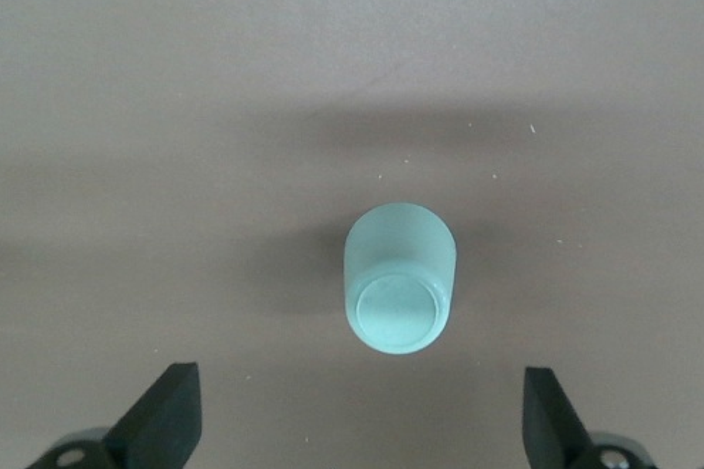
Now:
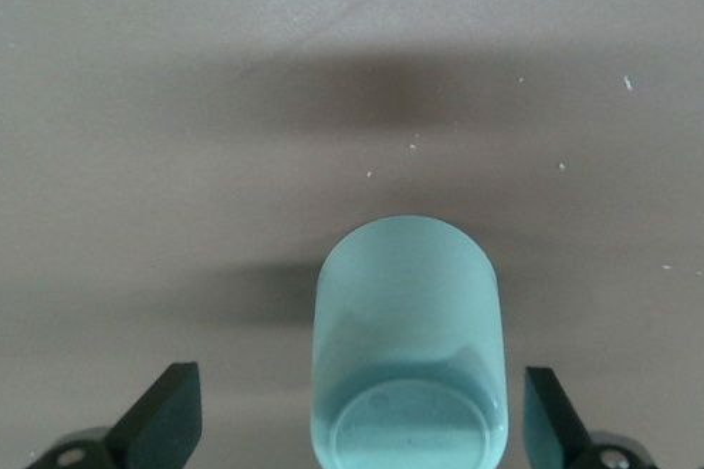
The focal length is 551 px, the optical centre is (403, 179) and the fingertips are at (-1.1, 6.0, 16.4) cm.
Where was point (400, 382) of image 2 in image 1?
[394, 276]
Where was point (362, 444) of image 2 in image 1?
[373, 310]
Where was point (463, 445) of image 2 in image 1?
[424, 315]
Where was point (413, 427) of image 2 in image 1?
[400, 303]
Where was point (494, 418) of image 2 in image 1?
[442, 304]
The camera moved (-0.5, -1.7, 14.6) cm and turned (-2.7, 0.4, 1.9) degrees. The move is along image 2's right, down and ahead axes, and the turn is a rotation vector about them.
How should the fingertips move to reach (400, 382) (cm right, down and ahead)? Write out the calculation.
Match in image 1: (394, 276)
Lens distortion: small
With the camera's turn undone = (394, 276) rotated by (2.7, -0.4, -1.9) degrees = (393, 250)
Disparity in y = 250 - 382 = -132 px
Pixels from centre = 250 - 179 = 71 px
Depth = (focal length · move down - pixels from centre · move ahead) / disparity = (551 · (-1.7) - 71 · 14.6) / (-132) = (-936.7 - 1036.6) / (-132) = -1973.3 / (-132) = 14.9 cm
Right of the camera = (x - centre x) · depth / focal length = (400 - 403) · 14.9 / 551 = -0.1 cm
Down from the camera = (y - centre y) · depth / focal length = (382 - 179) · 14.9 / 551 = 5.5 cm
From the fingertips = (right, down, depth) - fingertips = (-0.1, 5.5, 14.9) - (-1.1, 6.0, 16.4) = (1.0, -0.5, -1.5) cm
Would closing now pinch that exact spot? yes
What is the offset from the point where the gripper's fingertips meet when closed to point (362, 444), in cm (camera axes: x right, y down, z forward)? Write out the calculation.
Match in image 1: (373, 310)
Lens distortion: small
With the camera's turn undone = (373, 310) rotated by (2.7, -0.4, -1.9) degrees = (373, 284)
Disparity in y = 284 - 444 = -160 px
Pixels from centre = 284 - 179 = 105 px
Depth = (focal length · move down - pixels from centre · move ahead) / disparity = (551 · (-1.7) - 105 · 14.6) / (-160) = (-936.7 - 1533) / (-160) = -2469.7 / (-160) = 15.4 cm
Right of the camera = (x - centre x) · depth / focal length = (362 - 403) · 15.4 / 551 = -1.1 cm
Down from the camera = (y - centre y) · depth / focal length = (444 - 179) · 15.4 / 551 = 7.4 cm
From the fingertips = (right, down, depth) - fingertips = (-1.1, 7.4, 15.4) - (-1.1, 6.0, 16.4) = (0.0, 1.4, -1.0) cm
Would closing now pinch that exact spot? maybe
